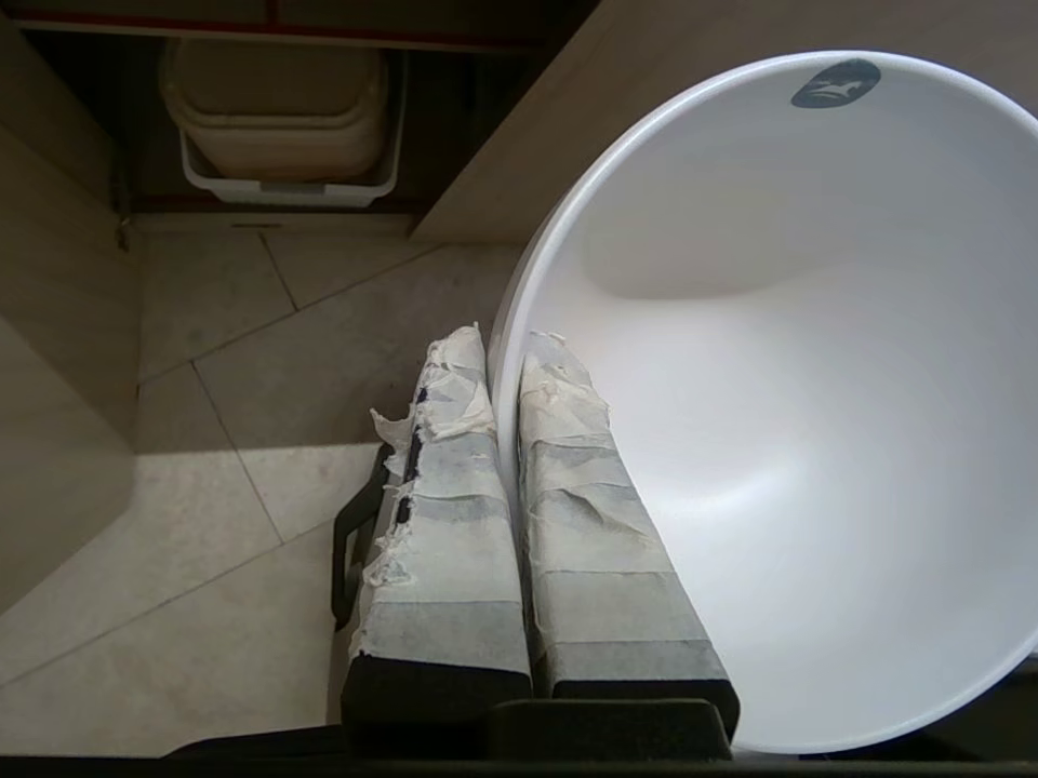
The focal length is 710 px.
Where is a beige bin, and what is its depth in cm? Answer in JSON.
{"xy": [275, 106], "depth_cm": 73.9}
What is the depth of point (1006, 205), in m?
0.138
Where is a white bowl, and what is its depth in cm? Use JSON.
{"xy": [823, 277], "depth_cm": 16.7}
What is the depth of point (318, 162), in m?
0.815
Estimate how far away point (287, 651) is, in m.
1.149
